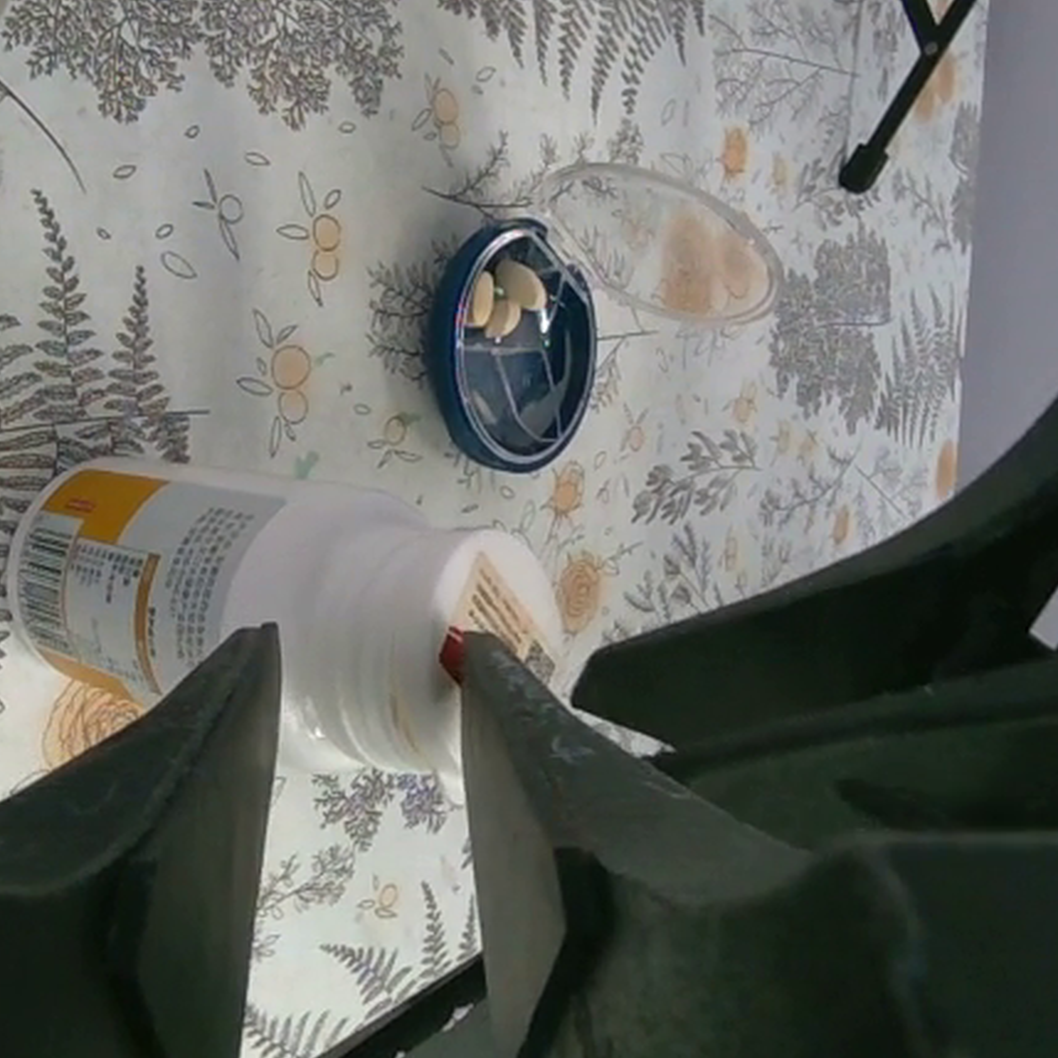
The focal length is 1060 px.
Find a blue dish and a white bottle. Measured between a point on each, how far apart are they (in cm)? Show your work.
Blue dish: at (516, 381), depth ~ 32.1 cm
White bottle: at (168, 553), depth ~ 18.3 cm
Offset in the image plane ~ 9.1 cm
Depth offset = 32.1 - 18.3 = 13.8 cm
Total distance = sqrt(offset in the image plane**2 + depth offset**2) = sqrt(9.1**2 + 13.8**2) = 16.5 cm
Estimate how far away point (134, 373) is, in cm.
23.8
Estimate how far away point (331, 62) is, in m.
0.27
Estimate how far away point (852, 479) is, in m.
0.56
